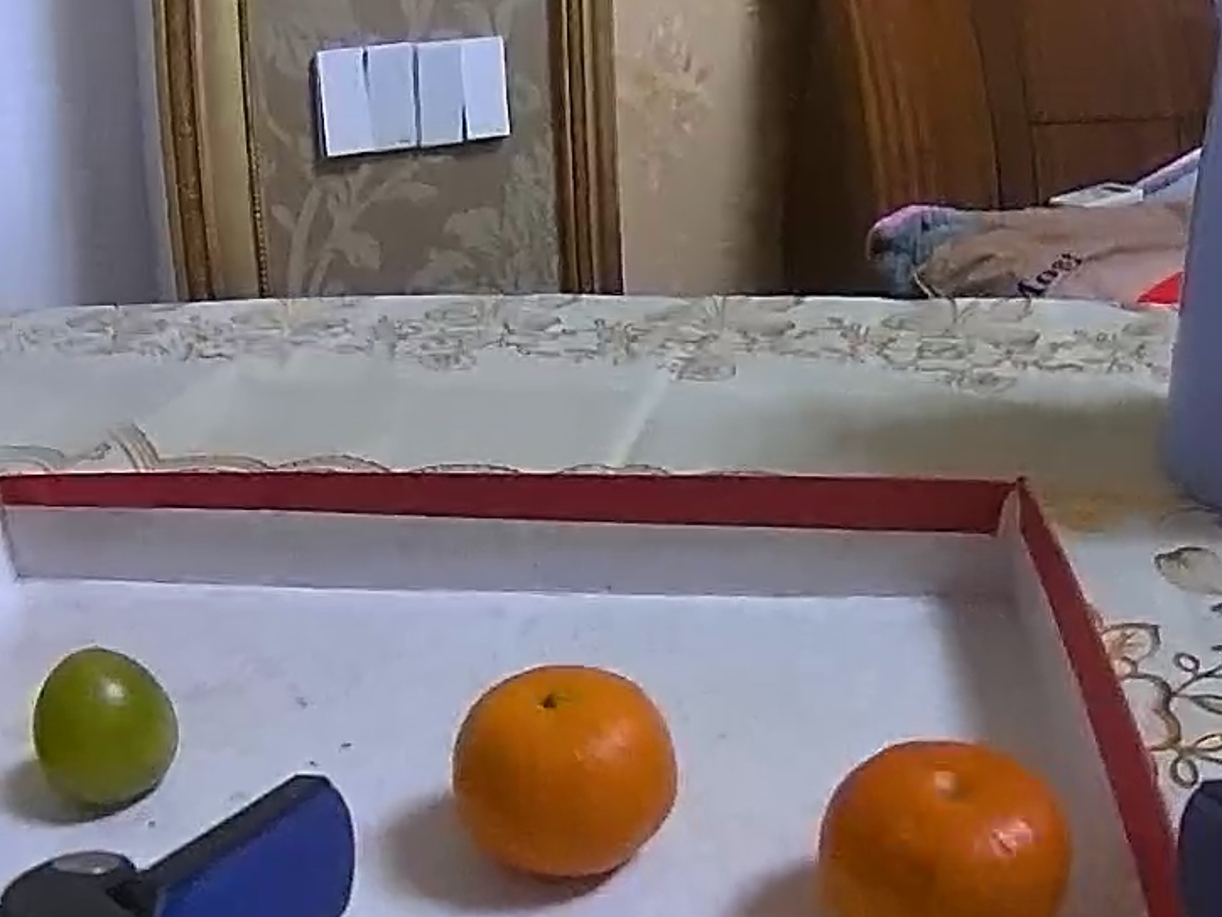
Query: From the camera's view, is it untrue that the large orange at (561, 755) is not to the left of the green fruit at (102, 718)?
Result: No
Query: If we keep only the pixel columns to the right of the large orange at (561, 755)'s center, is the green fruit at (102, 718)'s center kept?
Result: No
